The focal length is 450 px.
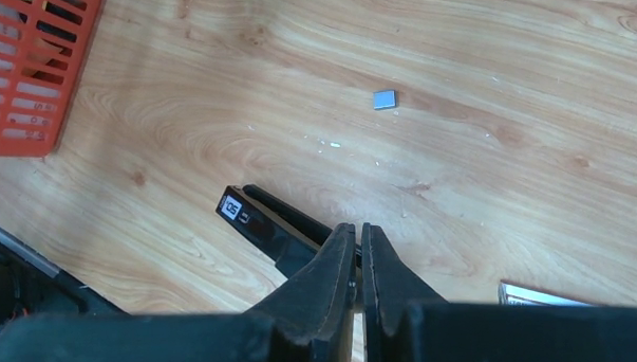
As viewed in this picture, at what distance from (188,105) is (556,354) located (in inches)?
16.63

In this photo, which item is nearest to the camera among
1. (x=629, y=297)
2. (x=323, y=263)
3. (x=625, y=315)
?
(x=625, y=315)

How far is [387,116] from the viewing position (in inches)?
13.49

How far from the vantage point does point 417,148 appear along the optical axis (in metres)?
0.330

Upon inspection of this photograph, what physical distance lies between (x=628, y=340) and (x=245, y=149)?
37.3cm

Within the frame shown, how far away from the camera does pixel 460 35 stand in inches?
12.81

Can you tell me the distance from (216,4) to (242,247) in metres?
0.221

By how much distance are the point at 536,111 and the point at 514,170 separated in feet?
0.141

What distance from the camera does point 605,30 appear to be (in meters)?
0.285

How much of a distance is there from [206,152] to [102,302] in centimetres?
17.6

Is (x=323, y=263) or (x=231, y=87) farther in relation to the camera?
(x=231, y=87)

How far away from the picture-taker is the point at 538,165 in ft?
0.965

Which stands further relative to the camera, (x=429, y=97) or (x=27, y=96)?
(x=27, y=96)

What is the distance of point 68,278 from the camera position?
460mm

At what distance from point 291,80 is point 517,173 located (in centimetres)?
19.4

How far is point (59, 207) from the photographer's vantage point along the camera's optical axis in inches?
18.79

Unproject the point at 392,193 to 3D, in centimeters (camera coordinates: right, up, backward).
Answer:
(5.6, -0.9, -33.5)

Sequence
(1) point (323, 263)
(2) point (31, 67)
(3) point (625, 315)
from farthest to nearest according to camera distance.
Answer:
(2) point (31, 67)
(1) point (323, 263)
(3) point (625, 315)

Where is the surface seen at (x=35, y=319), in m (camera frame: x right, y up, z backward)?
(-0.022, -0.011, -0.036)

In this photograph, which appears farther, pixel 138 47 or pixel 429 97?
pixel 138 47

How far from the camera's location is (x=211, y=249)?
39.6 cm

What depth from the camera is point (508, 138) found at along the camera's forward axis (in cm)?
30.4

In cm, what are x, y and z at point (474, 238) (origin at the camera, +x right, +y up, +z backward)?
(10.9, -4.0, -30.7)
